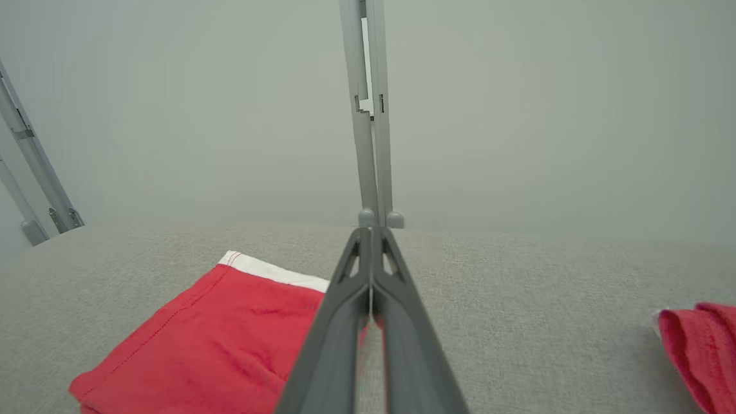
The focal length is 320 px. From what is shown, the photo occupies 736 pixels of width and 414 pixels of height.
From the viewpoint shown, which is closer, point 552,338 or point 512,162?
point 552,338

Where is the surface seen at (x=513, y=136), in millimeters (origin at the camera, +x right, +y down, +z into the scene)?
(282, -136, 622)

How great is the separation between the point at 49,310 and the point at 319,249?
0.978 feet

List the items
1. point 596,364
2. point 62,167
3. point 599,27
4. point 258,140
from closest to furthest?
point 596,364 → point 599,27 → point 258,140 → point 62,167

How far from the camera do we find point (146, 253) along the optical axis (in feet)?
1.36

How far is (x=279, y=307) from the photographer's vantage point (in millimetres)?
249

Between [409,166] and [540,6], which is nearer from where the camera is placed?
[540,6]

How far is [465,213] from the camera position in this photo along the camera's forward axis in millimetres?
712

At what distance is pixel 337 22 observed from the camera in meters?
0.61

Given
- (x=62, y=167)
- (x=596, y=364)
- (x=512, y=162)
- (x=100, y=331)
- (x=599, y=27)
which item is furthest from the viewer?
(x=62, y=167)

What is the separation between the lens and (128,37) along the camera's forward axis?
2.329ft

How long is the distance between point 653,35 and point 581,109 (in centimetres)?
14.8

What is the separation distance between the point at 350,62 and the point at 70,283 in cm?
57.2

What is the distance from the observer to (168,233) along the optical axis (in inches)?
18.55

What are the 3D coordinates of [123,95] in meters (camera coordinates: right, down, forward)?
(-0.624, -0.285, 0.782)

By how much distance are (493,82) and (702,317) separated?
49.5 centimetres

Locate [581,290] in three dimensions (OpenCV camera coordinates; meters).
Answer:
(0.196, 0.077, 0.293)

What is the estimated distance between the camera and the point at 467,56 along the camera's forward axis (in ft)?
1.90

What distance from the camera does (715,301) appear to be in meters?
0.27

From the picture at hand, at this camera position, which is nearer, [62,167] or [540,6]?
[540,6]

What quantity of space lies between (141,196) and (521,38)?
1.04 metres

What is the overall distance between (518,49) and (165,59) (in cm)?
75.3

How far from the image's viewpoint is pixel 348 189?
0.76 metres
